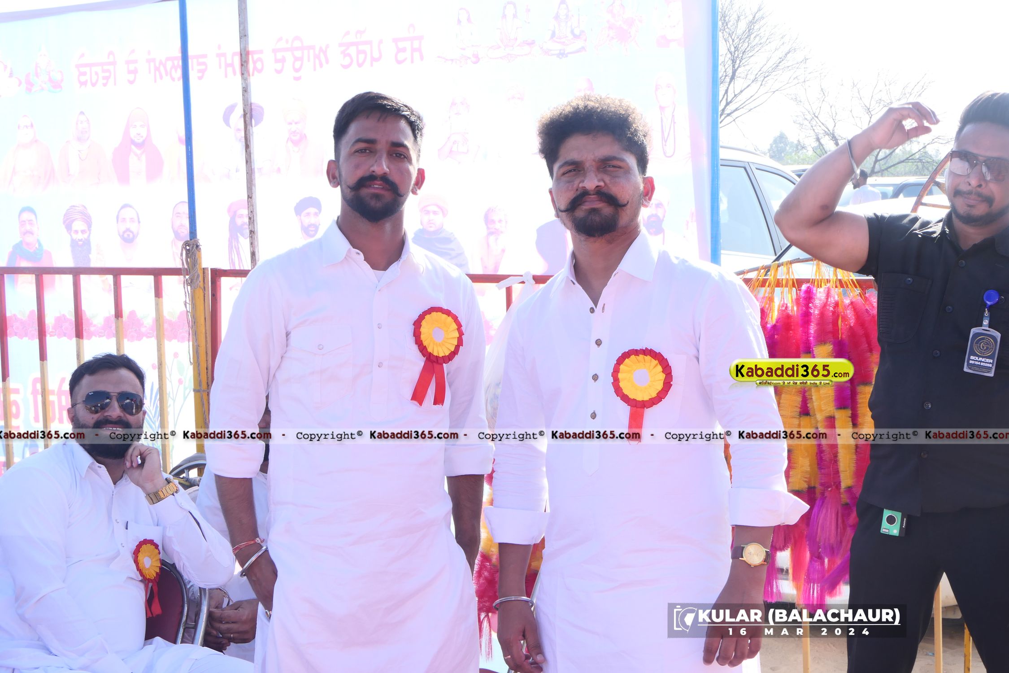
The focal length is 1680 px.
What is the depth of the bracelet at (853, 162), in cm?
312.0
